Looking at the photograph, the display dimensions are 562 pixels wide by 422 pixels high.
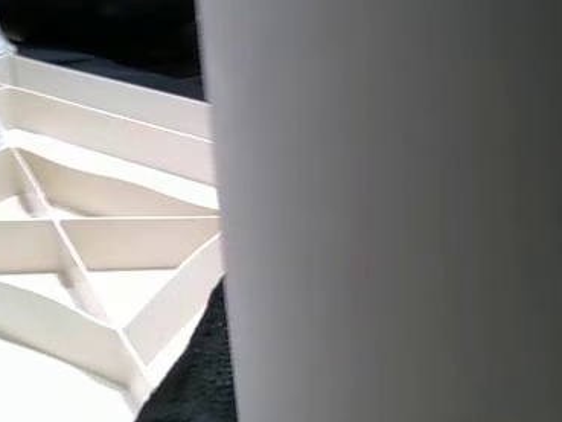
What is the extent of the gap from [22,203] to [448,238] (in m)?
0.270

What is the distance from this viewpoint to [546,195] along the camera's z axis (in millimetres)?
45

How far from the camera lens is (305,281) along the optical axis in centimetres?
5.6

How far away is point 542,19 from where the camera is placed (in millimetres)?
41

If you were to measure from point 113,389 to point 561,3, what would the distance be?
188mm

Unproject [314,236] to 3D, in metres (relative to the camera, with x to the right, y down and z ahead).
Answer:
(0.003, 0.002, 0.054)

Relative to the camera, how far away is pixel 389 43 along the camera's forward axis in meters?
0.046

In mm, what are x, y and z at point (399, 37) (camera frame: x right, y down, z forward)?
(9, -13, 45)

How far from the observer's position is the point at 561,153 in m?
0.044

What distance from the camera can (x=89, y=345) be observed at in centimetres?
20.0

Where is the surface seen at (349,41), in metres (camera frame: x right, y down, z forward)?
(0.005, -0.013, 0.047)

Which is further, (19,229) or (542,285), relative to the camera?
(19,229)

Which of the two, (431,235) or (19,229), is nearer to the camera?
(431,235)

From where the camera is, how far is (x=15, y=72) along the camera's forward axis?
35.5 cm

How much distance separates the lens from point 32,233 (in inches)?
9.47

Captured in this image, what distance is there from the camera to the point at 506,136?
45mm

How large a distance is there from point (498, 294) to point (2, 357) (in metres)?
0.199

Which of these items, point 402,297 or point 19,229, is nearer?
point 402,297

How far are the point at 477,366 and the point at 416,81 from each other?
0.082 feet

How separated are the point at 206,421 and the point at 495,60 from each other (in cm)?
4.7
